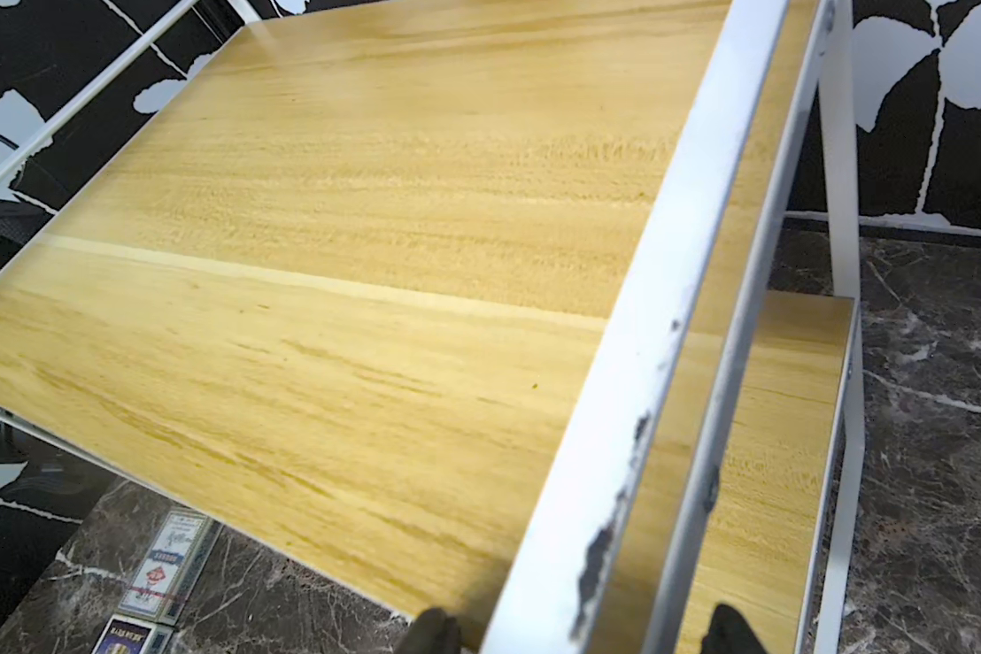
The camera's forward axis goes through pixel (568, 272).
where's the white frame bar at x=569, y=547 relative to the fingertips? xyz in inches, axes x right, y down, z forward (0.0, -0.9, -1.0)
